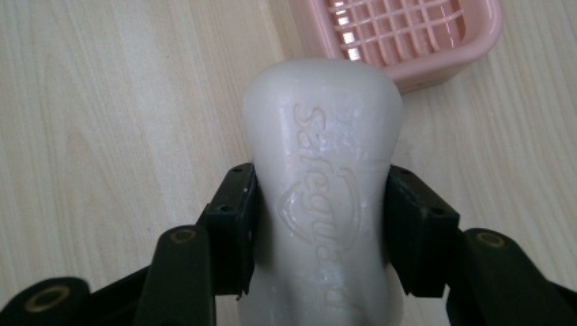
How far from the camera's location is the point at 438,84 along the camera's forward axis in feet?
0.538

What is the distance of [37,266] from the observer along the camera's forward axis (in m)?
0.155

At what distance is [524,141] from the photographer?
0.540ft

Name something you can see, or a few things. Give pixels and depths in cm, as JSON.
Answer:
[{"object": "white soap bar", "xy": [323, 169], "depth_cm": 7.3}]

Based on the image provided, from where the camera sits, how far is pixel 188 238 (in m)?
0.065

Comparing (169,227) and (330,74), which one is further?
(169,227)

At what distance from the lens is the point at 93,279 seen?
6.12 inches

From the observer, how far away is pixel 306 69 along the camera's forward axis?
0.248 ft

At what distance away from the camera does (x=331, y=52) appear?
0.430ft

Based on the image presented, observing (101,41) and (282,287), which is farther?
(101,41)

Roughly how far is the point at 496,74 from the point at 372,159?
0.139 meters

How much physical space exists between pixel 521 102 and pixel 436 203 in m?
0.142

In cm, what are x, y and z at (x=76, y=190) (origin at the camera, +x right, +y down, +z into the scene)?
(-11.2, 1.5, 15.6)

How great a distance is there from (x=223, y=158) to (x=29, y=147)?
0.104 meters

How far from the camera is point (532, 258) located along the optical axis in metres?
0.163

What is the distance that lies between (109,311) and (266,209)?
0.040 m

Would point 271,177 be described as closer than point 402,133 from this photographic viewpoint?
Yes

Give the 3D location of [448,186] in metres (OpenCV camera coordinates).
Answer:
(0.089, 0.013, 0.163)
